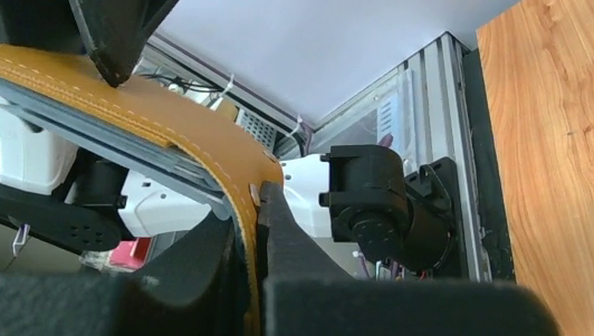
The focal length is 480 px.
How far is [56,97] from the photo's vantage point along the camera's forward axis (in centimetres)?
11.8

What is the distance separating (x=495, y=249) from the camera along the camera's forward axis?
1.542ft

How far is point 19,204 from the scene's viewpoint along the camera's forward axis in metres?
0.418

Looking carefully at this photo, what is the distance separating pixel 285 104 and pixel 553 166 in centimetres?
46.4

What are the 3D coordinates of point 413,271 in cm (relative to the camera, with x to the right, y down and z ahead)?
(11.5, 10.2, 49.1)

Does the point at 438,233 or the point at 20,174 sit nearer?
the point at 20,174

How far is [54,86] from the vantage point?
0.383ft

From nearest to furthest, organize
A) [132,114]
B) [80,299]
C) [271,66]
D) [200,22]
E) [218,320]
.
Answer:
1. [80,299]
2. [218,320]
3. [132,114]
4. [200,22]
5. [271,66]

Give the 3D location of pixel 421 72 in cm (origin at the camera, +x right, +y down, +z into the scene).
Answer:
(17.3, -13.5, 66.8)

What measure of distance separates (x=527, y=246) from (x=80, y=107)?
0.408m

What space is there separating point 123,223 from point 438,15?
1.562ft

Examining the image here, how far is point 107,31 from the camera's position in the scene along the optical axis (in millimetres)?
128

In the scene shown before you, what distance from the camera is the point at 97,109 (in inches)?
4.60

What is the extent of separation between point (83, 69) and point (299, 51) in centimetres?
60.8

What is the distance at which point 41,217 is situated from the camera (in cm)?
43.0

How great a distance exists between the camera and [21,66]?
117 mm

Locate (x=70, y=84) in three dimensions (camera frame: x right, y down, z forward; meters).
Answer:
(-0.058, -0.021, 0.119)

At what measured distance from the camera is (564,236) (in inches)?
15.96

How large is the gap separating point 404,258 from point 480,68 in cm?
28.3

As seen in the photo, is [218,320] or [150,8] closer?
[218,320]

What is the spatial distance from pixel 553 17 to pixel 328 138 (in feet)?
1.211

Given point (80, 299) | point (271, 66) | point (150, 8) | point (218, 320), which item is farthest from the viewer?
point (271, 66)

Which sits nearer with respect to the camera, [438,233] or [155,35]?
[438,233]
